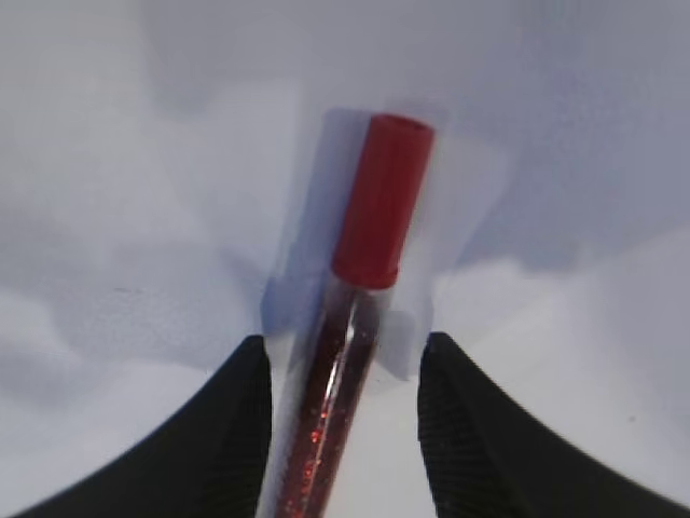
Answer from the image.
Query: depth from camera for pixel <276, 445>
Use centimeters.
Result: 13.6 cm
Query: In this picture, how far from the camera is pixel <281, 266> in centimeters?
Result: 11.6 cm
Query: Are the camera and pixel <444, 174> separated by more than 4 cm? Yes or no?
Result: yes
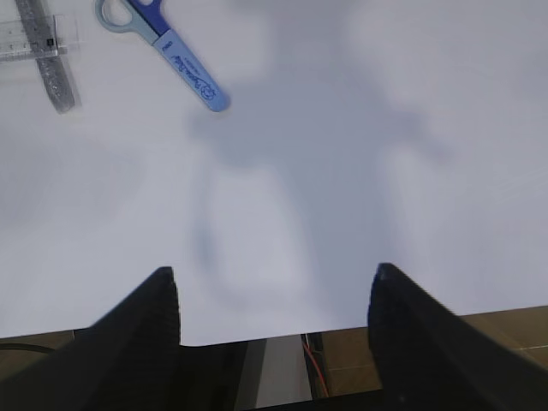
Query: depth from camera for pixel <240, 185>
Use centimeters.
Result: 31.8 cm
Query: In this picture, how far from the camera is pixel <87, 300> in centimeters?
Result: 33.0 cm
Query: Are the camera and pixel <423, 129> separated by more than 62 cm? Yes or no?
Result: no
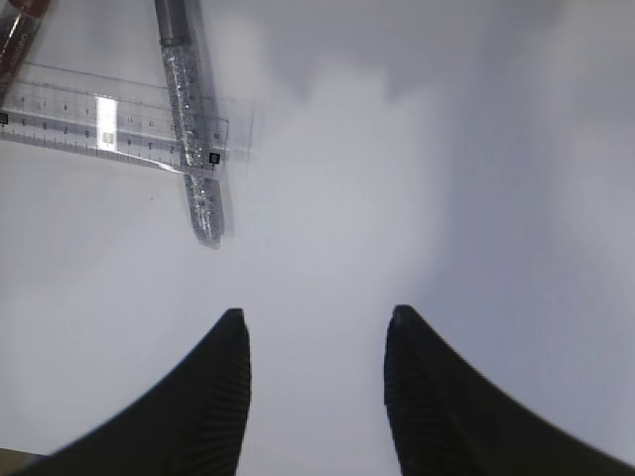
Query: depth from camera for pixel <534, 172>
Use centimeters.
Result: 23.2 cm
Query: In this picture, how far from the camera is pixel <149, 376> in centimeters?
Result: 29.1 cm
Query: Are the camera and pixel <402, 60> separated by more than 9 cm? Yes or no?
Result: yes
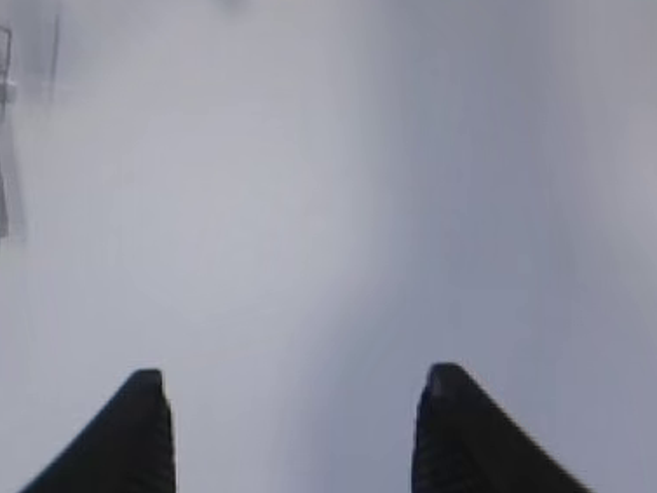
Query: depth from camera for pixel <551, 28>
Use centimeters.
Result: 23.0 cm
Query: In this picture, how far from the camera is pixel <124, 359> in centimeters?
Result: 26.1 cm
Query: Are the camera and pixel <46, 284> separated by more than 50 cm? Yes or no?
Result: no
